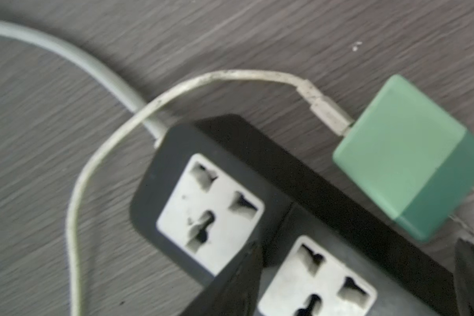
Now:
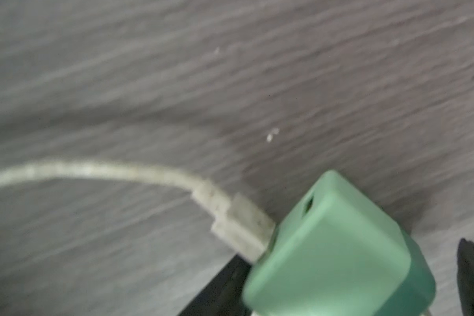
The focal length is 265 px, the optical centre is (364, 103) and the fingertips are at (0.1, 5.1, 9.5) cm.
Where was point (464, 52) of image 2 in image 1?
out of view
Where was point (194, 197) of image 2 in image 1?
[299, 91]
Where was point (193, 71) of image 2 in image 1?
[300, 7]
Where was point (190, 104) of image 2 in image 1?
[299, 31]
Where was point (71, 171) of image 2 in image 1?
[228, 74]
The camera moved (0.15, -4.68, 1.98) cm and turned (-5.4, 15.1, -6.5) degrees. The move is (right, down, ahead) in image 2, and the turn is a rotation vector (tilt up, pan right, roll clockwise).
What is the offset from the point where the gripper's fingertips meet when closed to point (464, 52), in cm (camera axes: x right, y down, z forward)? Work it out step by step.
Match in image 1: out of view, so can't triangulate
Depth by eye ≈ 9.7 cm
Right of the camera ≈ 3.7 cm
Down from the camera ≈ -1.7 cm
Offset = (right, down, depth) - fingertips = (3.7, -1.7, 9.7) - (0.1, 5.1, 9.5) = (3.6, -6.8, 0.2) cm
Is that point where the fingertips would close? no
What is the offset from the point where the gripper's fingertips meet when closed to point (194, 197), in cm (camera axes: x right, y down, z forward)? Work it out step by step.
Match in image 1: (299, 91)
Lens distortion: small
Without the rotation = (299, 91) rotated by (5.4, -15.1, 6.5) degrees = (220, 51)
Disparity in y = 51 - 197 = -146 px
Pixels from centre = 51 - 103 = -52 px
Depth = (focal length × move down - pixels from centre × move ahead) / disparity = (265 × (-4.68) - (-52) × 1.98) / (-146) = (-1240.2 - (-102.96)) / (-146) = -1137.24 / (-146) = 7.8 cm
Right of the camera ≈ -5.0 cm
Down from the camera ≈ 2.6 cm
Offset = (right, down, depth) - fingertips = (-5.0, 2.6, 7.8) - (0.1, 5.1, 9.5) = (-5.1, -2.5, -1.7) cm
Is that point where the fingertips would close? no
